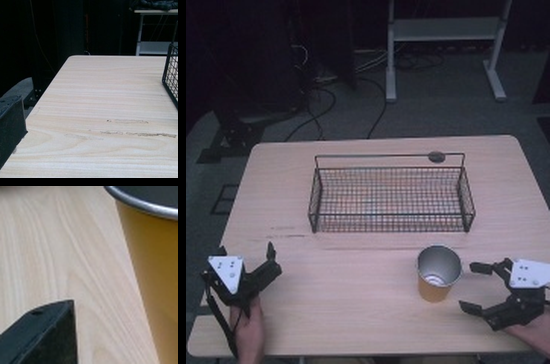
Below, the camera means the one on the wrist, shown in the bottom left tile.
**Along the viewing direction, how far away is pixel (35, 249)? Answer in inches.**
12.6 inches.

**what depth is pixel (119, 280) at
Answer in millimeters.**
262 millimeters.

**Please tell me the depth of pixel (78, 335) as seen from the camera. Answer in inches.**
8.9 inches.

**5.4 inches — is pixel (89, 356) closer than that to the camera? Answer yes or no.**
No.

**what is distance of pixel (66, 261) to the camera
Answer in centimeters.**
29.7 centimeters.

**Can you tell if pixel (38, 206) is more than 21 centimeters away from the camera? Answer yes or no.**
Yes.

